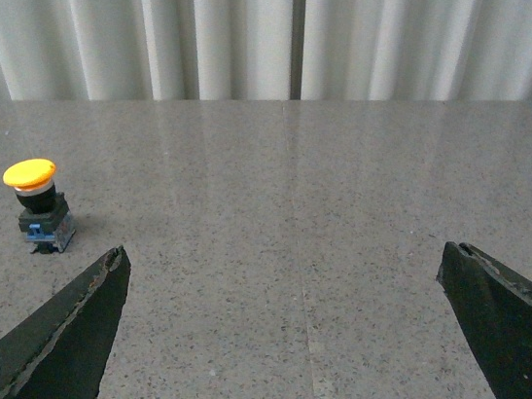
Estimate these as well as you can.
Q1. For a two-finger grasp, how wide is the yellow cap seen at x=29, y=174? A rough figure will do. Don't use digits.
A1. four centimetres

